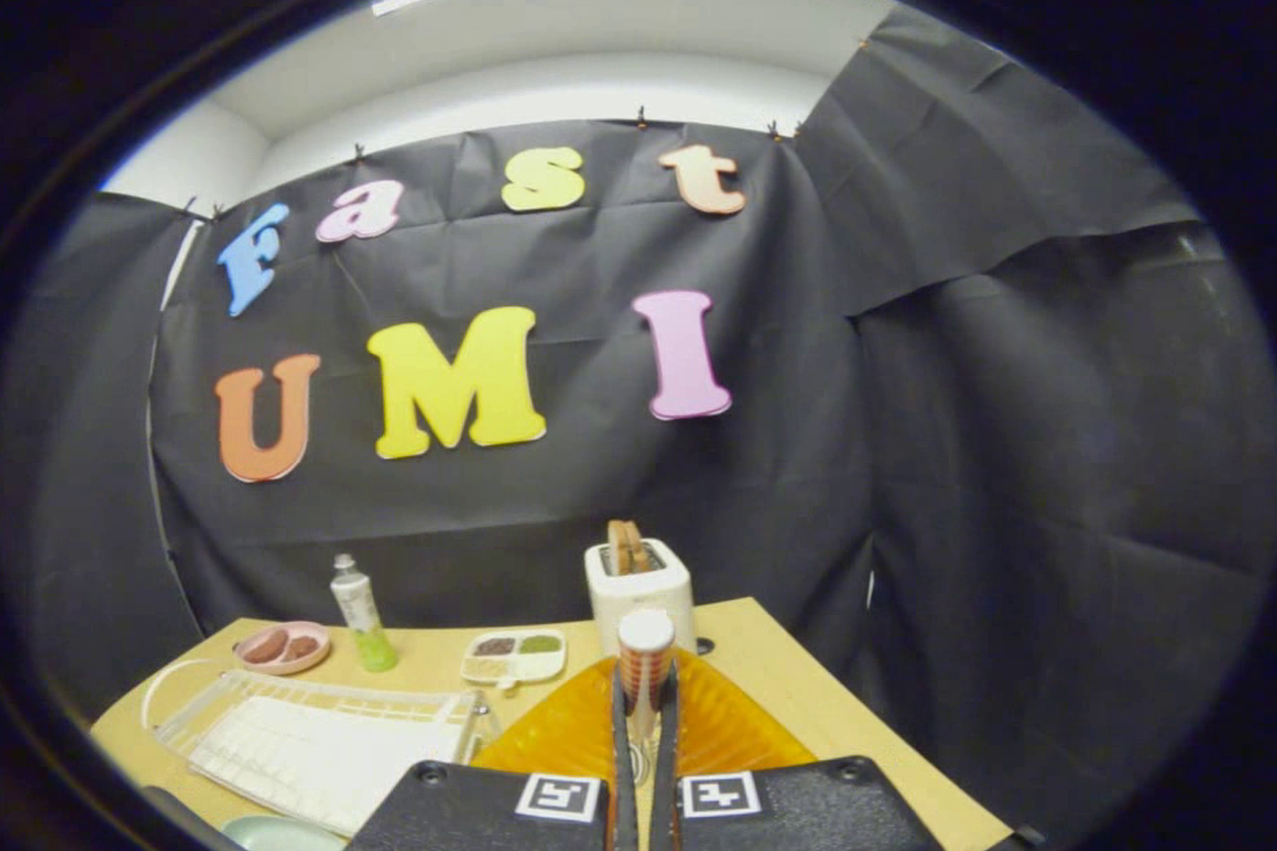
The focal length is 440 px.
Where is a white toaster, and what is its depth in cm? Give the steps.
Pixel: (649, 591)
Opposite edges: (591, 604), (691, 591)
Size in the image = √((691 − 591)² + (604 − 591)²) = 101 px
Physical size ≈ 12.5 cm
Depth = focal length × physical size / size in the image = 440 × 12.5 / 101 = 54.5 cm
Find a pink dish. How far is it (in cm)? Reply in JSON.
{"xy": [304, 634], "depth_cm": 59.4}
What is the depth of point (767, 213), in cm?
82.0
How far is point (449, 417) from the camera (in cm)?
77.4
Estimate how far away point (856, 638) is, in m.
0.962
